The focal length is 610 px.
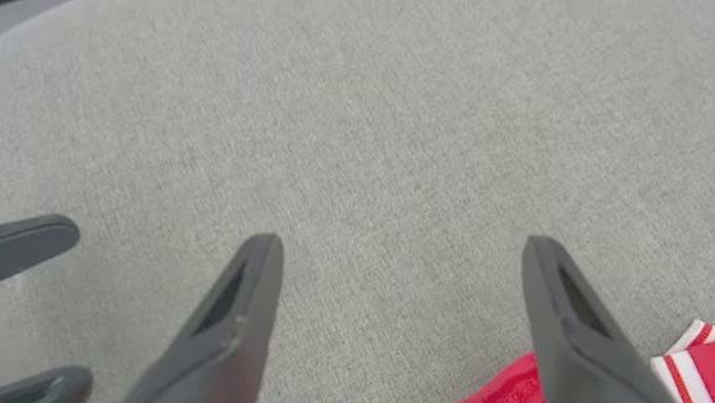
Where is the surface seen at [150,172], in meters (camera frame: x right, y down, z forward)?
(-0.115, -0.016, 0.344)

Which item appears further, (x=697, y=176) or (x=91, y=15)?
(x=91, y=15)

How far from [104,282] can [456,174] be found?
0.188 metres

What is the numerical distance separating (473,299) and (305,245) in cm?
8.7

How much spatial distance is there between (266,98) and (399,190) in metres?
0.102

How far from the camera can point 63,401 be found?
5.25 inches

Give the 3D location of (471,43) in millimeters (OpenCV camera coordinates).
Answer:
(73, -101, 385)

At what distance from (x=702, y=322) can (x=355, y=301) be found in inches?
6.35

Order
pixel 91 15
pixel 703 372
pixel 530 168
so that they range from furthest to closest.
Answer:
1. pixel 91 15
2. pixel 530 168
3. pixel 703 372

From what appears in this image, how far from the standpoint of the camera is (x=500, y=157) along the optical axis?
33.6 cm

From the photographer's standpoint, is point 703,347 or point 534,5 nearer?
point 703,347

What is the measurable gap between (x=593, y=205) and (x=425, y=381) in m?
0.129

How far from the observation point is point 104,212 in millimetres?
336

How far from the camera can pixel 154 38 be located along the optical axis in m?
0.399

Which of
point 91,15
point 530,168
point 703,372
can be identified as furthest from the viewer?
point 91,15

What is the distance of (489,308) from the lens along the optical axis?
0.290m

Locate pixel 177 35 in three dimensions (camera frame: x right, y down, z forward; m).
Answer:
(-0.118, -0.109, 0.400)

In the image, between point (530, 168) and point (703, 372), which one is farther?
point (530, 168)

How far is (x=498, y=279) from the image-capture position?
0.297 m

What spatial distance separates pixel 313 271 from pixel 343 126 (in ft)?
0.294

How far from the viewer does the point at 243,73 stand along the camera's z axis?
375 millimetres

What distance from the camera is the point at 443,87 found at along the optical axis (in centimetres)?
36.5

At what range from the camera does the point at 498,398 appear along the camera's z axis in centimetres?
23.8
